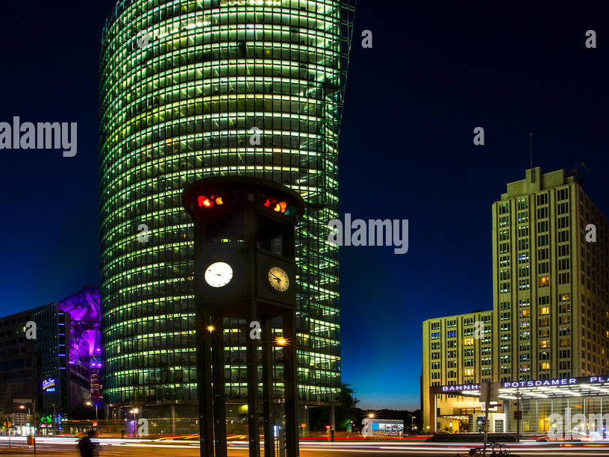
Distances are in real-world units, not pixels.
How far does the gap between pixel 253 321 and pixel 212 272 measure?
196cm

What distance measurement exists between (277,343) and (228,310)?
230 cm

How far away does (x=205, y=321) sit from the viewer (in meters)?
18.1

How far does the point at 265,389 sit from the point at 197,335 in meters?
2.35

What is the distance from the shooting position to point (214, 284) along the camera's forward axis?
17.7 meters

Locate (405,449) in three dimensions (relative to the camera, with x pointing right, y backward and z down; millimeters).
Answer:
(7142, -46978, 15616)

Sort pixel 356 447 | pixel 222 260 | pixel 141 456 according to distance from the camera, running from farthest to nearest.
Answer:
pixel 356 447 → pixel 141 456 → pixel 222 260

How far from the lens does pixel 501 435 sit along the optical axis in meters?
58.3

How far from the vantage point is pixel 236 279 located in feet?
57.2

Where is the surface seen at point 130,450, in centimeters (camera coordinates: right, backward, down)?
(-1232, -4880, 1578)

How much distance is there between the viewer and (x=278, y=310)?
18609 millimetres

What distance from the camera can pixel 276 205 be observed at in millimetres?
18799

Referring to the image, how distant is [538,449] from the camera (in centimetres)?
4016

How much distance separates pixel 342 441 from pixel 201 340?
52.1m

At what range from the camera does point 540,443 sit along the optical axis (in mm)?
48401

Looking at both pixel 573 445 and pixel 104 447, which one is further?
pixel 104 447

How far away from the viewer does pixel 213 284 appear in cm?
1777

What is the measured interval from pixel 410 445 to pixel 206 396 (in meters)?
37.3

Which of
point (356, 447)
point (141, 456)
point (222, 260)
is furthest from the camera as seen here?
point (356, 447)

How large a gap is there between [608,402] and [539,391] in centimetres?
866

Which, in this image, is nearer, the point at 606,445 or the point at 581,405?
the point at 606,445

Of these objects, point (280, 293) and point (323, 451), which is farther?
point (323, 451)

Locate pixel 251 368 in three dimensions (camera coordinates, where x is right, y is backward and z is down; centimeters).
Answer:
(-140, -1821, 374)
